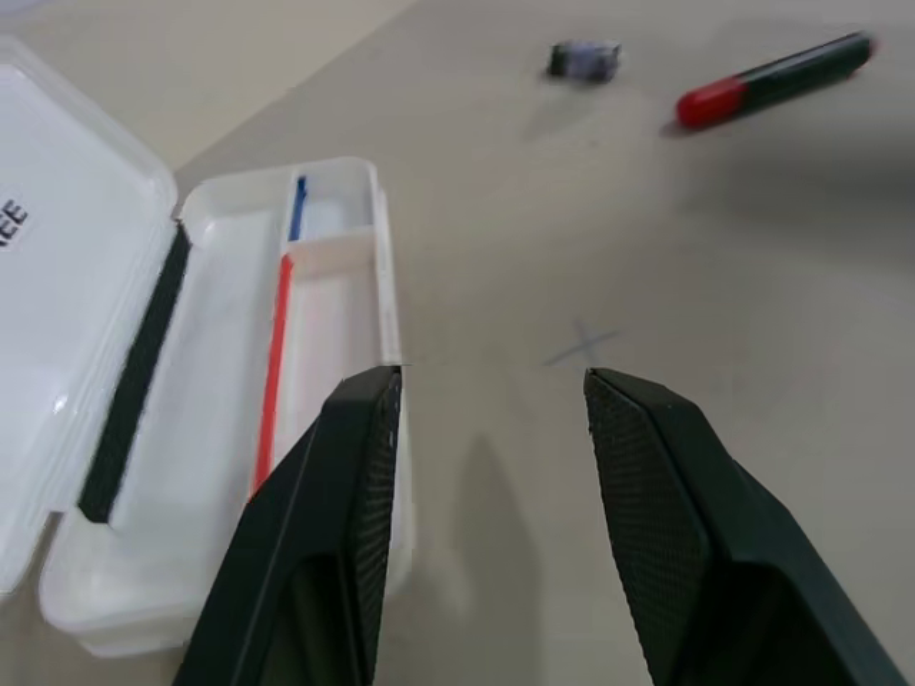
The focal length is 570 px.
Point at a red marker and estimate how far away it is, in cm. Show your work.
Location: (761, 86)
Edge pixels: (770, 63), (783, 98)
Span in pixels = sqrt((783 - 770)^2 + (98 - 63)^2) = 37 px
Real span: about 1.9 cm
Depth = focal length * real span / span in pixels = 570 * 1.9 / 37 = 29.3 cm
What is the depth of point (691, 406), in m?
0.077
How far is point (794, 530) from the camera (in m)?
0.062
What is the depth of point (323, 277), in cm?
22.3
